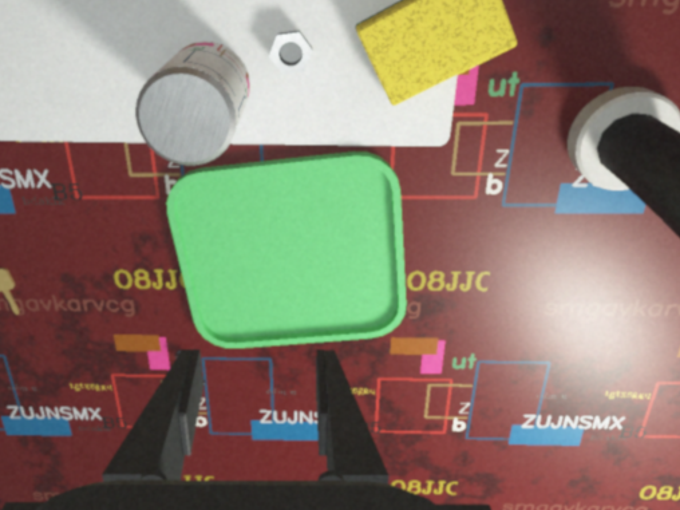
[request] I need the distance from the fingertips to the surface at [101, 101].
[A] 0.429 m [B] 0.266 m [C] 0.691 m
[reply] A
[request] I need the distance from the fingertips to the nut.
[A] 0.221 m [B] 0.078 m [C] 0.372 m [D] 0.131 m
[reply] C
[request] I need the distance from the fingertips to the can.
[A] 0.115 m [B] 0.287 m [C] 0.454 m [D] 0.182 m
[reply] B
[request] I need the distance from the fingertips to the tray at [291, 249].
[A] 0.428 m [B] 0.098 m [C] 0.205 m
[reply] A
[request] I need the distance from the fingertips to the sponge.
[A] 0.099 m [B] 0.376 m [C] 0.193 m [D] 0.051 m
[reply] B
